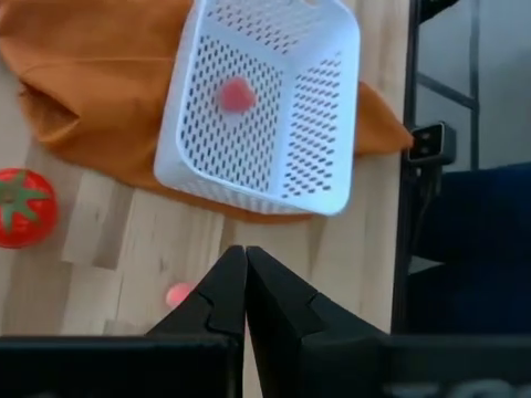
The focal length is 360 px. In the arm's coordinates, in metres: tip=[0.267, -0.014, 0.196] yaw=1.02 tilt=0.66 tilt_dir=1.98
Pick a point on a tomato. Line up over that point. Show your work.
Tomato: pixel (14, 206)
Spot straight below the gripper: (130, 266)
Offset right in the picture ~ -0.085 m
Offset up in the picture ~ 0.038 m
Picture right, in the arm's axes = (cos(yaw), sin(yaw)) = (cos(1.02), sin(1.02)) = (0.523, 0.852)
Picture up, in the arm's axes = (-sin(yaw), cos(yaw)) = (-0.852, 0.523)
Move = offset right * picture right + offset up * picture up = -0.085 * (0.523, 0.852) + 0.038 * (-0.852, 0.523) = (-0.077, -0.053) m
Goal = tip + move = (0.267, -0.014) + (-0.077, -0.053) = (0.190, -0.067) m
Distance to move = sqrt((-0.077)**2 + (-0.053)**2) = 0.093 m
Lined up to begin with (within 0.02 m)? 0.093 >= 0.02, so no
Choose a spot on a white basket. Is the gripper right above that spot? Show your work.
White basket: pixel (263, 160)
Spot straight below the gripper: (130, 266)
Offset right in the picture ~ 0.126 m
Offset up in the picture ~ 0.103 m
Picture right, in the arm's axes = (cos(yaw), sin(yaw)) = (cos(1.02), sin(1.02)) = (0.523, 0.852)
Picture up, in the arm's axes = (-sin(yaw), cos(yaw)) = (-0.852, 0.523)
Move = offset right * picture right + offset up * picture up = 0.126 * (0.523, 0.852) + 0.103 * (-0.852, 0.523) = (-0.022, 0.161) m
Goal = tip + move = (0.267, -0.014) + (-0.022, 0.161) = (0.245, 0.147) m
Distance to move = sqrt((-0.022)**2 + 0.161**2) = 0.162 m
Lined up (within 0.02 m)? 0.162 >= 0.02, so no
